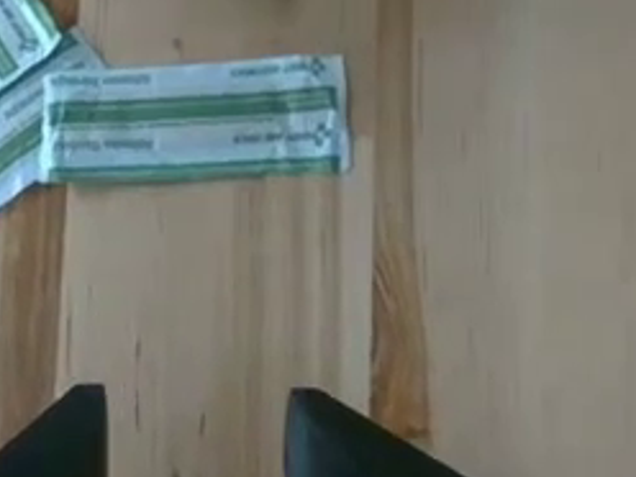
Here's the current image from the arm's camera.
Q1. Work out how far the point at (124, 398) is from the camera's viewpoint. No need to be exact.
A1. 23 centimetres

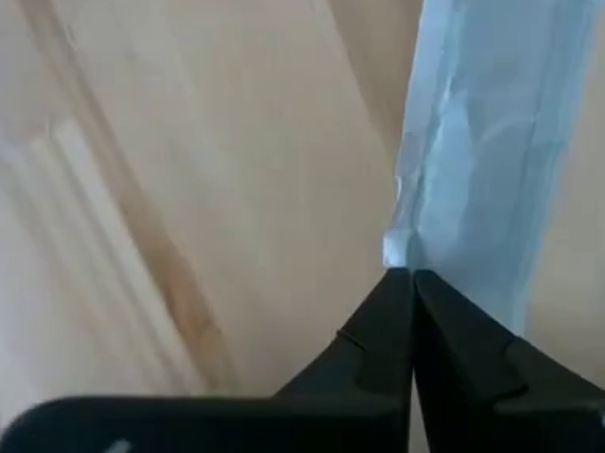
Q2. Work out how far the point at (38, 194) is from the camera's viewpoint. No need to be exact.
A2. 19 centimetres

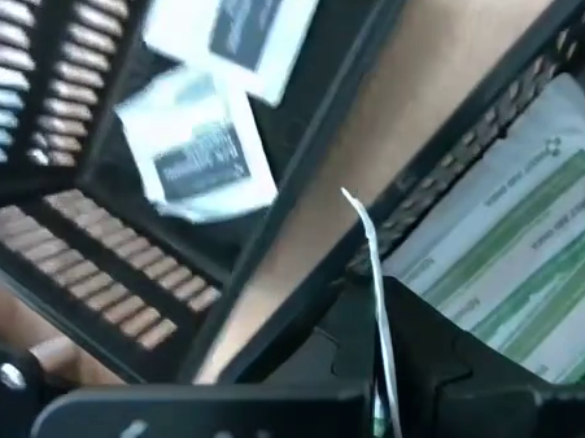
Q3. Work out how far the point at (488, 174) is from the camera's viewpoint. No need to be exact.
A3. 12 centimetres

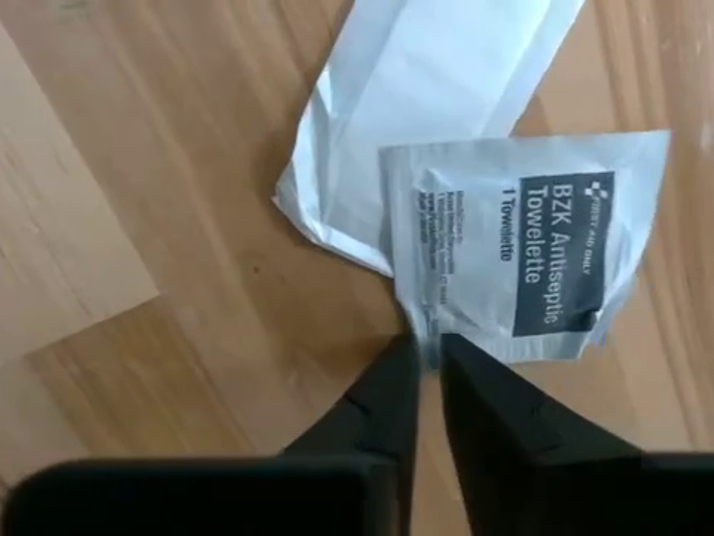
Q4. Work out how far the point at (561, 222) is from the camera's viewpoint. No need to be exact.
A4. 10 centimetres

